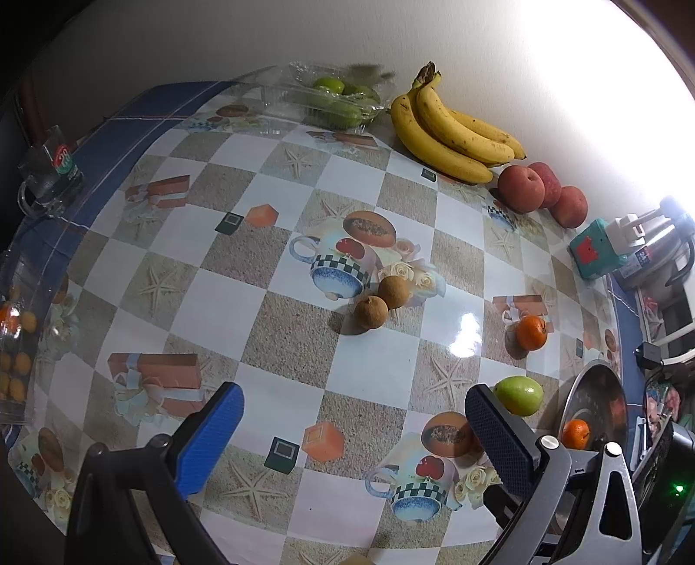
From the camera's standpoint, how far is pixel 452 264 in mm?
262

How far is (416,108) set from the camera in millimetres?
281

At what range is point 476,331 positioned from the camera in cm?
23.9

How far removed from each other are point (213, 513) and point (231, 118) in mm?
458

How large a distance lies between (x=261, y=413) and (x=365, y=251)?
166 millimetres

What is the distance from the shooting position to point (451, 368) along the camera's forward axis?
8.65 inches

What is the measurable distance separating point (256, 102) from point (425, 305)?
15.58 inches

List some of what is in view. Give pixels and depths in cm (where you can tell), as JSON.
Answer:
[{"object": "glass mug", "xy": [48, 174]}, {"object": "green fruit", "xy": [519, 394], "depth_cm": 18.9}]

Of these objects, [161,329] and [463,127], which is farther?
[463,127]

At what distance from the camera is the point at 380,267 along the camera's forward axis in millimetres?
241

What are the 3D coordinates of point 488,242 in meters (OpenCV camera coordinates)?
(0.163, -0.076, 0.285)

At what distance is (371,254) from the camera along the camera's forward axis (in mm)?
244

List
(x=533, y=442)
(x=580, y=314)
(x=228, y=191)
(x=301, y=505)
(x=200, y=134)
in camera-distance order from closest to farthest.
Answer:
(x=533, y=442) < (x=301, y=505) < (x=228, y=191) < (x=200, y=134) < (x=580, y=314)

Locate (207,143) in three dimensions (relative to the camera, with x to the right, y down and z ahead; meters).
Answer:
(-0.183, -0.205, 0.256)

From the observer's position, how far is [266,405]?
7.03 inches

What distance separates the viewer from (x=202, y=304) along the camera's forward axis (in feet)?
0.638

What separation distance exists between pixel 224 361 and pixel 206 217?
0.143 m

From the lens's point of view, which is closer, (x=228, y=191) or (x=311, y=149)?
(x=228, y=191)
